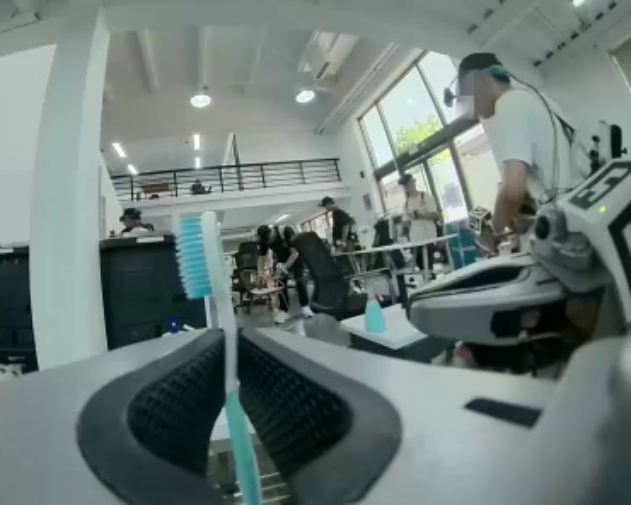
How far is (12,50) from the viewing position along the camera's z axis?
0.524 meters

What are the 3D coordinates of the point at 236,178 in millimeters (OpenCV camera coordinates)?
(-1941, -1856, 6081)

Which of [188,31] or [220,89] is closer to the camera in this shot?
[188,31]

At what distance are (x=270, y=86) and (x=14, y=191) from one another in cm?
648.5

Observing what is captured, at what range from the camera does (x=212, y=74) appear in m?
4.971

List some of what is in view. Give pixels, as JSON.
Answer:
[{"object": "teal toothbrush", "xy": [236, 435]}]

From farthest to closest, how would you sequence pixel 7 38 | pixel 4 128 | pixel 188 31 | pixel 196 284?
1. pixel 188 31
2. pixel 4 128
3. pixel 7 38
4. pixel 196 284

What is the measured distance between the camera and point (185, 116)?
17.784 feet

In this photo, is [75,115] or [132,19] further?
[132,19]

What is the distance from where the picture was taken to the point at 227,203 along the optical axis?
5851 millimetres

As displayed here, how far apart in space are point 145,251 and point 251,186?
549.4cm

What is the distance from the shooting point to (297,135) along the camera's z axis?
6808mm

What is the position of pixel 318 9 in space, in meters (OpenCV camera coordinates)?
(0.141, -1.537, 1.261)

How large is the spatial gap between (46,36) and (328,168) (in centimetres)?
701.5

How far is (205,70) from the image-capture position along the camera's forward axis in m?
4.778

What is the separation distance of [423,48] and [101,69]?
251.2 centimetres

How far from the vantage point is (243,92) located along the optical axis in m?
5.989

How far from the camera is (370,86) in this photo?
5.656 meters
